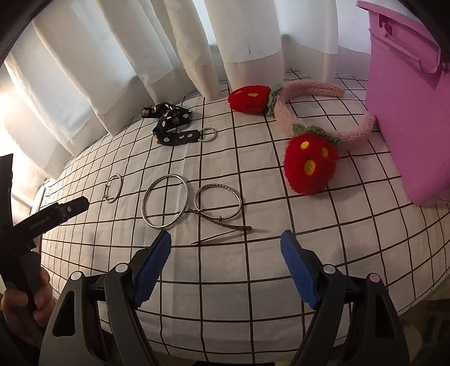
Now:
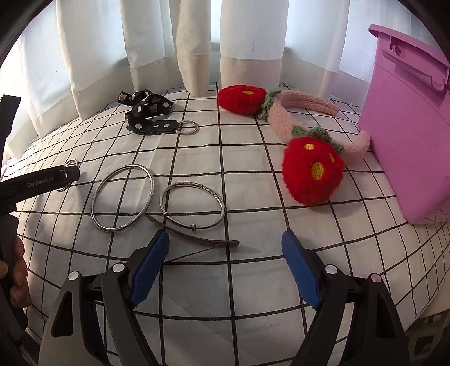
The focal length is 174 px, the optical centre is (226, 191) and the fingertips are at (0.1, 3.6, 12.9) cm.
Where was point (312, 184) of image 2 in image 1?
[306, 178]
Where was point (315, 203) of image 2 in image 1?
[312, 192]
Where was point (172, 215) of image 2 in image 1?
[204, 211]
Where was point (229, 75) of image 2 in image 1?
[234, 77]
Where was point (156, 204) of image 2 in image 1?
[191, 204]
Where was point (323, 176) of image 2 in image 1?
[315, 171]
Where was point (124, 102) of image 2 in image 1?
[148, 116]
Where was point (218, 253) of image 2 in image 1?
[238, 234]
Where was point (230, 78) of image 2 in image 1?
[236, 80]
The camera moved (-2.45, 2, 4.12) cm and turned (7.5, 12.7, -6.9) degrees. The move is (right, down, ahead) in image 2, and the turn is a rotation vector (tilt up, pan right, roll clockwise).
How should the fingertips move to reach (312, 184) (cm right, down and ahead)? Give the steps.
Match in image 1: (306, 178)
Lens distortion: small
Corrected for the turn = (306, 178) rotated by (-7.5, -12.7, 6.9) degrees = (263, 208)
Shift in x = 263 - 312 = -49 px
Pixels from centre = 263 - 226 = 37 px
Depth = (focal length * move right - pixels from centre * move ahead) / shift = (174 * (-2.45) - 37 * 4.12) / (-49) = (-426.3 - 152.44) / (-49) = -578.74 / (-49) = 11.8 cm
Right of the camera: about 6.4 cm
Down from the camera: about -0.6 cm
Offset = (right, down, depth) - fingertips = (6.4, -0.6, 11.8) - (0.1, 3.6, 12.9) = (6.3, -4.2, -1.1) cm
Between the fingers? no
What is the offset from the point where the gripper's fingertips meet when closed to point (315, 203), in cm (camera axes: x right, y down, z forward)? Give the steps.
Match in image 1: (312, 192)
Lens distortion: small
Corrected for the turn = (312, 192) rotated by (-7.5, -12.7, 6.9) degrees = (267, 221)
Shift in x = 267 - 315 = -48 px
Pixels from centre = 267 - 226 = 41 px
Depth = (focal length * move right - pixels from centre * move ahead) / shift = (174 * (-2.45) - 41 * 4.12) / (-48) = (-426.3 - 168.92) / (-48) = -595.22 / (-48) = 12.4 cm
Right of the camera: about 7.1 cm
Down from the camera: about 0.9 cm
Offset = (right, down, depth) - fingertips = (7.1, 0.9, 12.4) - (0.1, 3.6, 12.9) = (7.0, -2.7, -0.5) cm
Between the fingers? no
